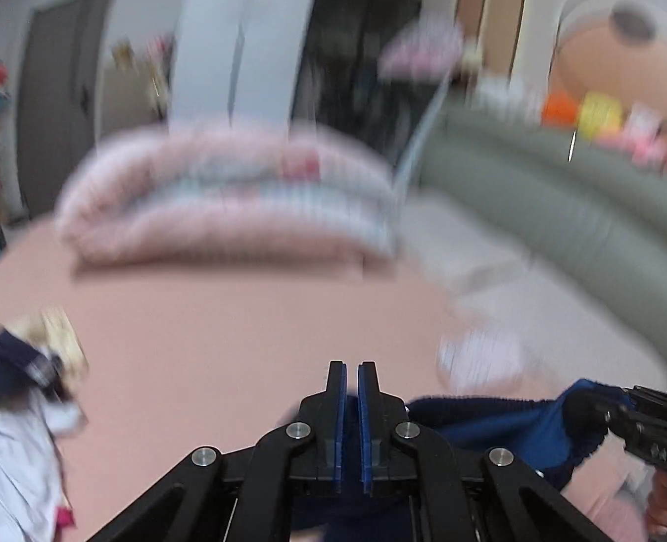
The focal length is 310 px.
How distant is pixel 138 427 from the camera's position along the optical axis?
314 millimetres

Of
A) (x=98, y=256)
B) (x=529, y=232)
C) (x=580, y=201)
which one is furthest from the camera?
(x=529, y=232)

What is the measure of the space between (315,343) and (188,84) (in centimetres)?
162.0

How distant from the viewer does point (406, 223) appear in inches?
39.91

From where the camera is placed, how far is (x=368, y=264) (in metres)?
0.770

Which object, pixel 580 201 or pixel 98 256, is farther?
pixel 580 201

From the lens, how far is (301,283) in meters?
0.658

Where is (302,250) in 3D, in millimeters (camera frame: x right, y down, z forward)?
(-71, -48, 695)

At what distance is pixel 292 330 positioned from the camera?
0.533 m

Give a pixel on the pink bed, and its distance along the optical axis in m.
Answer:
(236, 342), 0.487 m

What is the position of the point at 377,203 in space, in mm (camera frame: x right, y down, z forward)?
(113, -177, 778)

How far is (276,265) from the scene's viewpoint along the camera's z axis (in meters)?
0.701

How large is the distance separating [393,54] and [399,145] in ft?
2.188

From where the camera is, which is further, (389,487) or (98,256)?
(98,256)

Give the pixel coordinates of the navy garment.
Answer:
[498,426]

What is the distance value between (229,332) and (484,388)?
46.5cm

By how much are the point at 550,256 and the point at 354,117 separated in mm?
1486

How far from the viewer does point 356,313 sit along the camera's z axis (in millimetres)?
601

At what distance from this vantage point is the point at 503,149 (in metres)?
1.028

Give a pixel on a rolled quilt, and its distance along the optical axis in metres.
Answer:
[226, 198], 0.626 metres
